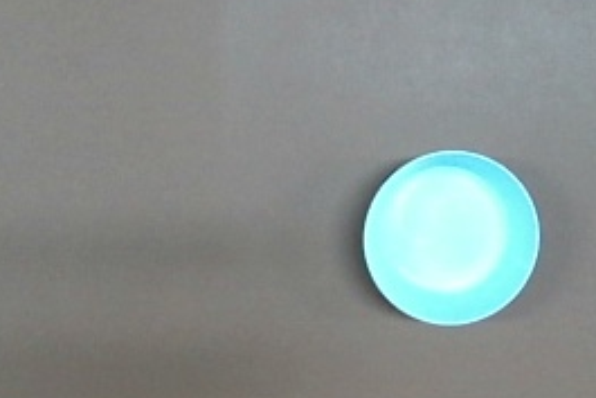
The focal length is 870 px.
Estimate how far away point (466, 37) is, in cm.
61.9
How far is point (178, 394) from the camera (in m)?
0.66
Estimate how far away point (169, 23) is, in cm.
60.9
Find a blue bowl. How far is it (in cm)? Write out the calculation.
Location: (450, 223)
Edge pixels: (365, 238), (538, 238)
Size in the image = 538 - 365 = 173 px
True size ≈ 12.1 cm
Distance from the camera = focal length * true size / size in the image = 870 * 12.1 / 173 = 60.8 cm
